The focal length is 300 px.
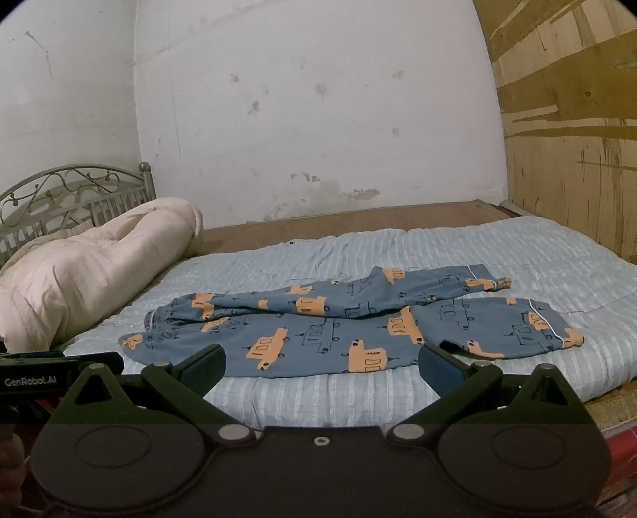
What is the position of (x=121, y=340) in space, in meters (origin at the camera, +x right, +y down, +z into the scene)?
(-0.337, 0.111, 0.407)

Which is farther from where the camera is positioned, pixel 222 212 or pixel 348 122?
pixel 222 212

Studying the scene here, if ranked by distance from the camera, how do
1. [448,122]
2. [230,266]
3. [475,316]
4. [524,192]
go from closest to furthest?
[475,316] < [230,266] < [524,192] < [448,122]

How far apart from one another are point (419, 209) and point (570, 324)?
1225mm

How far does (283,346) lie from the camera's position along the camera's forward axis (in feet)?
1.248

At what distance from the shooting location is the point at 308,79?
4.692ft

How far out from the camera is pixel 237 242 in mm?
1388

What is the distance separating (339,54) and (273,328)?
5.256ft

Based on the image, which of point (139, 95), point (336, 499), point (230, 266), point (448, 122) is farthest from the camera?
point (139, 95)

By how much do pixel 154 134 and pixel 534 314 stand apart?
2.335 meters

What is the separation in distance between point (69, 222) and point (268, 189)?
4.140ft

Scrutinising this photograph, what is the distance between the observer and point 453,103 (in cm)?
130.6

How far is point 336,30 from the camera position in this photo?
50.26 inches

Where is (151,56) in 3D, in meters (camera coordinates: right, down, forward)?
(-1.293, -1.645, 1.504)

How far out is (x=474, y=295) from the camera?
0.412 metres

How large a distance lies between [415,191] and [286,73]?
3.325 feet

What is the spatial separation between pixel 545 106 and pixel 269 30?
5.099 ft

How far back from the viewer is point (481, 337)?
0.994 feet

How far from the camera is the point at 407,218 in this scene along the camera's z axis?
4.163ft

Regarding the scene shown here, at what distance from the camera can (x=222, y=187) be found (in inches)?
70.36

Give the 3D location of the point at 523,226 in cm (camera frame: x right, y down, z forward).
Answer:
(53.9, -12.8, 66.0)

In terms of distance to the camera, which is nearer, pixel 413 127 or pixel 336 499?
pixel 336 499

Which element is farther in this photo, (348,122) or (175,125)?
(175,125)
